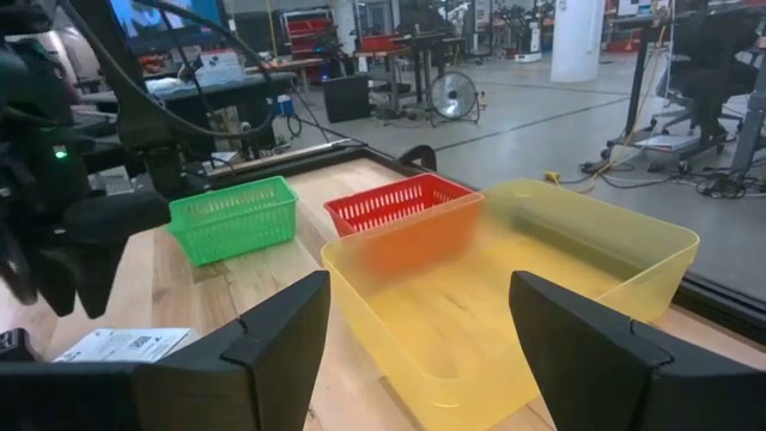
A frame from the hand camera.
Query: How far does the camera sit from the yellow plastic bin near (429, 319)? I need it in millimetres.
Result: Somewhere near 343 mm.
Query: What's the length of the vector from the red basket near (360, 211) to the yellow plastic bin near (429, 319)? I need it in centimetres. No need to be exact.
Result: ~18 cm
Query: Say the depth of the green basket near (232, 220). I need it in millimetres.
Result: Its depth is about 462 mm.
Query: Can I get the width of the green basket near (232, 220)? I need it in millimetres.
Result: It measures about 140 mm.
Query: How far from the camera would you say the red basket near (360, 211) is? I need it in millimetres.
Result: I'd say 475 mm.
